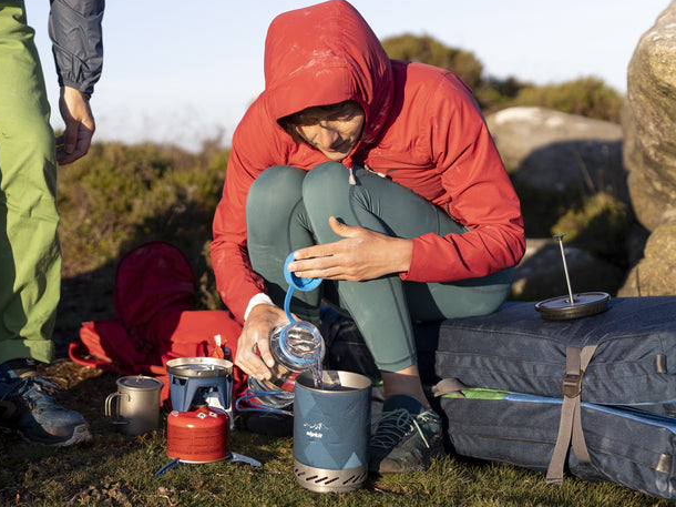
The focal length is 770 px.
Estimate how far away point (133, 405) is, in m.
2.77
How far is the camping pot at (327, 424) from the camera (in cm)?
218.2
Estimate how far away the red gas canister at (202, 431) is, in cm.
237.3
